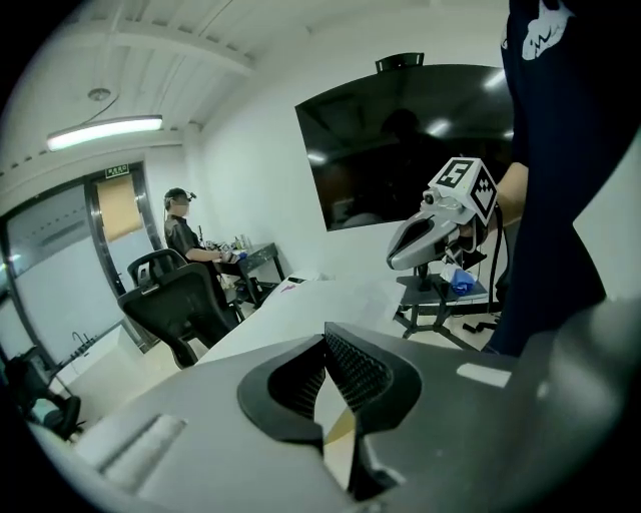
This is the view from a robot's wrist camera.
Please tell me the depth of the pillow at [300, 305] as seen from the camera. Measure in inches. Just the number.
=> 16.5
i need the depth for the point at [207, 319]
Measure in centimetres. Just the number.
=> 68.3
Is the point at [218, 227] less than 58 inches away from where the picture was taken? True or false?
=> False
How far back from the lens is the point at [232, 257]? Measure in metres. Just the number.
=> 1.182
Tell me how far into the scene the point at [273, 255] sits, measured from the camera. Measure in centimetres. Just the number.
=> 161.0
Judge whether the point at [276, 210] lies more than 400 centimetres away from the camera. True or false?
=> False
